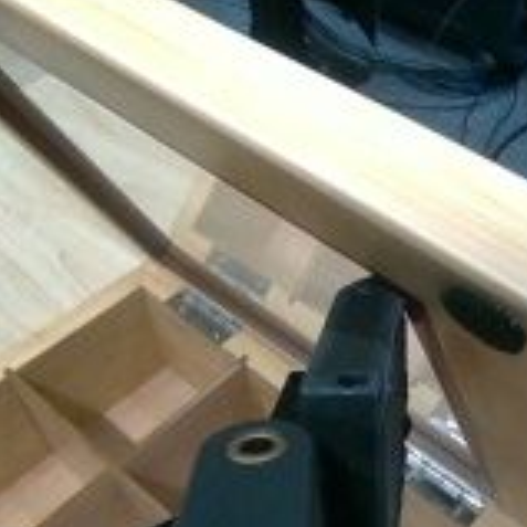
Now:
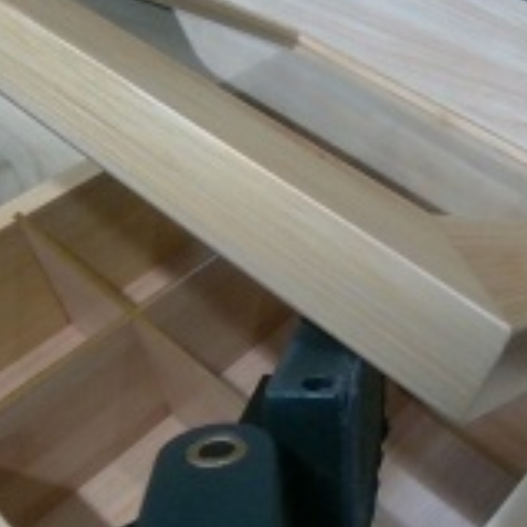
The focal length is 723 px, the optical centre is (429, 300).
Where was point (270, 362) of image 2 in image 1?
out of view
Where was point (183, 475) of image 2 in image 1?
on the gripper
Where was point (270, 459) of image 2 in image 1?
on the gripper
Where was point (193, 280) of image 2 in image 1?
out of view
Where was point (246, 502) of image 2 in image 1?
on the gripper
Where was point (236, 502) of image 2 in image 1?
on the gripper
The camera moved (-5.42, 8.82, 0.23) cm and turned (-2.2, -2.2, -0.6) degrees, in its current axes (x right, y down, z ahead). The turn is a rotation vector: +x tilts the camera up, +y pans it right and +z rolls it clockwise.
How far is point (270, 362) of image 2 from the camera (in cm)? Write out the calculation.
Same point in image 1: out of view, so can't triangulate
Depth ≈ 31.6 cm
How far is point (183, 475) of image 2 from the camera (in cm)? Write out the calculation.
Same point in image 1: it moves with the camera, so can't triangulate
Depth ≈ 6.4 cm
